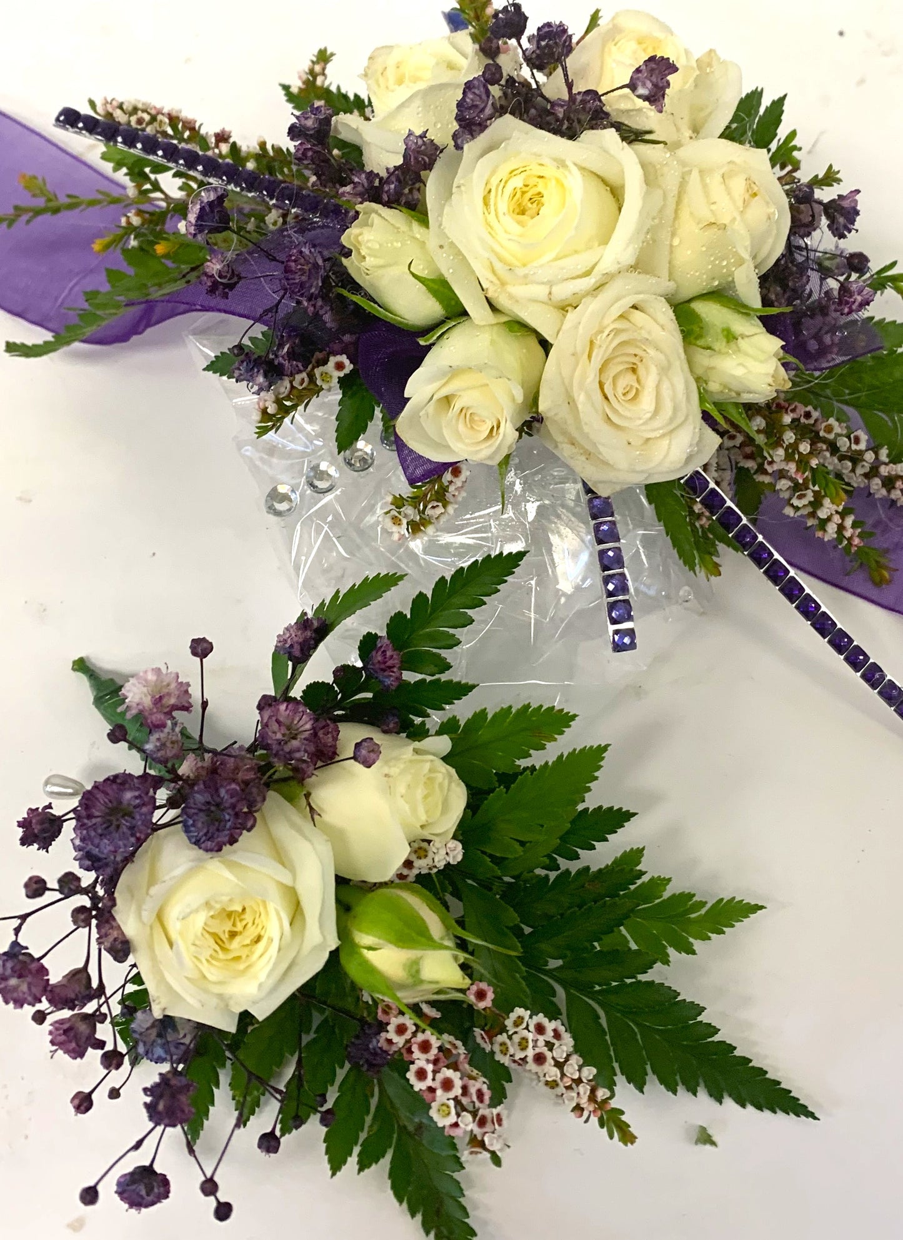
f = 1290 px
farther object (the white rose @ 231,916 | the crinkled plastic wrap @ 480,526) ... the crinkled plastic wrap
the purple rhinestone band @ 185,158 distance from lens ... 258 mm
the green leaf @ 683,1051 compared to the dried purple flower @ 113,820, nearer ... the dried purple flower
point-to-point distance the purple rhinestone band @ 185,158–the crinkled plastic wrap @ 480,526 ... 101 mm
closer to camera (the surface at 479,295 vs the surface at 860,765) ... the surface at 479,295
depth of the surface at 733,371 ... 225 mm
